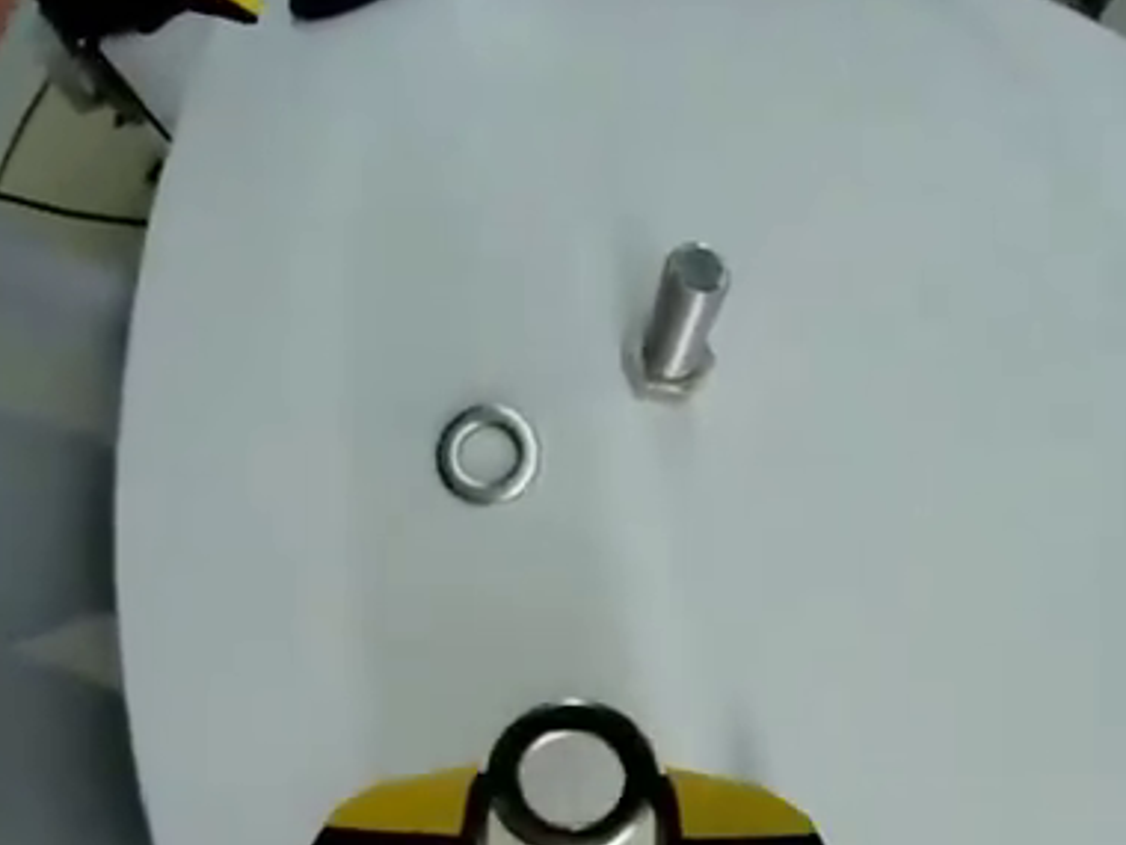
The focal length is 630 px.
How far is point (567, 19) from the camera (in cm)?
27.2
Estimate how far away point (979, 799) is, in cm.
18.6
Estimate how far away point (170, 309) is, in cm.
23.8
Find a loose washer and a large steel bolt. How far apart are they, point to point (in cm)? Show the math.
Loose washer: pixel (490, 455), depth ≈ 21.9 cm
Large steel bolt: pixel (683, 318), depth ≈ 17.4 cm
Offset in the image plane ≈ 6.9 cm
Depth offset = 21.9 - 17.4 = 4.5 cm
Straight-line distance = √(offset in the image plane² + depth offset²) = √(6.9² + 4.5²) = 8.2 cm
